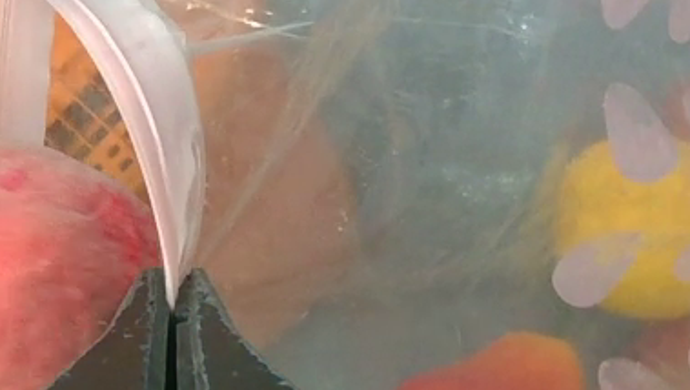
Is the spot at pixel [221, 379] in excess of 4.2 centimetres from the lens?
yes

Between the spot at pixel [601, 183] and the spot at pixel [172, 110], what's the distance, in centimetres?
That's roughly 18.7 centimetres.

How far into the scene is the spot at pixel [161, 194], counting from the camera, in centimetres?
About 12.5 centimetres.

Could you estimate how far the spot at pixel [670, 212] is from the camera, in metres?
I'd estimate 0.285 metres.

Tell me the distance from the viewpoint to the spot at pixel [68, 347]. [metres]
Estimated at 0.132 metres.

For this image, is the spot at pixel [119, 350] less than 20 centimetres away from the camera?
yes

